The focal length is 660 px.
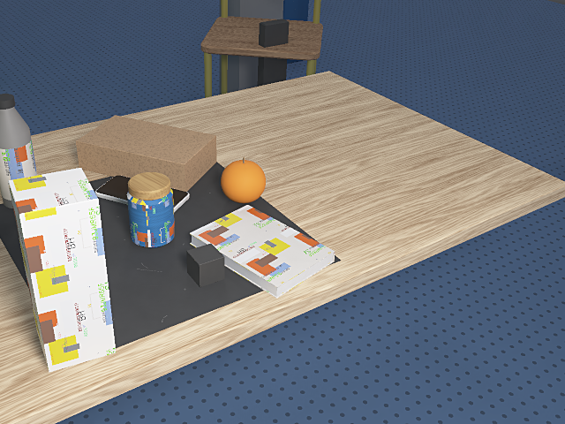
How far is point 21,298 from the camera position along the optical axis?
853 millimetres

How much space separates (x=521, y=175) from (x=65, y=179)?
0.846 m

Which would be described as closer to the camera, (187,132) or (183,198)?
(183,198)

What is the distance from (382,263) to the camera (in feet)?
3.148

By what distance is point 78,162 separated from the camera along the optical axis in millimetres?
1181

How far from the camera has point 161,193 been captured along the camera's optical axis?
919 millimetres

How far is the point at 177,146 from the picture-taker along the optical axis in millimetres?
1129

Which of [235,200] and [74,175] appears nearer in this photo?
[74,175]

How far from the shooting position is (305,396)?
5.225ft

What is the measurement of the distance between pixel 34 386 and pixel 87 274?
0.145m

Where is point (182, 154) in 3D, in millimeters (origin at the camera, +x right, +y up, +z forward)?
(-168, 97, 1104)

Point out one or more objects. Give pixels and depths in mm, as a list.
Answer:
- box [64,266]: 686 mm
- bottle [11,145]: 980 mm
- jar [151,209]: 921 mm

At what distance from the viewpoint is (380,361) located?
1706 millimetres

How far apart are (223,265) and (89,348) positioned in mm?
216

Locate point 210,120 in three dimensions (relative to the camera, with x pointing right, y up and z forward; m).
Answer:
(-0.149, 0.189, 1.363)

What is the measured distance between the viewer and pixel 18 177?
39.71 inches

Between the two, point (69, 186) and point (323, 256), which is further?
point (323, 256)

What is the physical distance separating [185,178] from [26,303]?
1.133 ft
